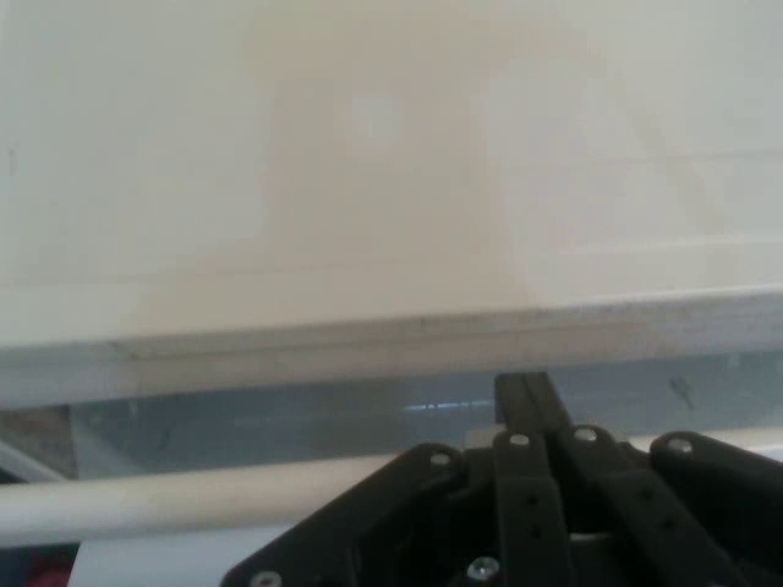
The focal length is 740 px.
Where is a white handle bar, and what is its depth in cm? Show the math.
Pixel: (184, 500)
Edges: (194, 473), (198, 529)
Apparent size = √((198 − 194)² + (529 − 473)²) = 56 px
Actual size ≈ 1.7 cm
Depth = focal length × actual size ÷ apparent size = 740 × 1.7 ÷ 56 = 22.5 cm
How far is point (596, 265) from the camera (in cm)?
24.9
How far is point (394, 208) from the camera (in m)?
0.260
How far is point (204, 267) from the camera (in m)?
0.248
